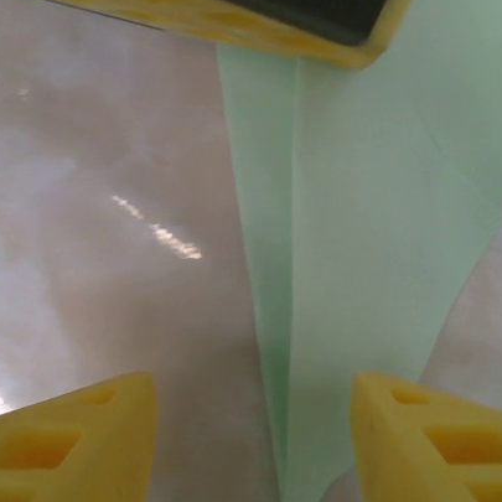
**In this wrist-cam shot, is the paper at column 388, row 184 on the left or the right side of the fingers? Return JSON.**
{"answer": "right"}

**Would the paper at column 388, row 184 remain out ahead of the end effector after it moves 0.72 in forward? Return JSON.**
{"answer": true}

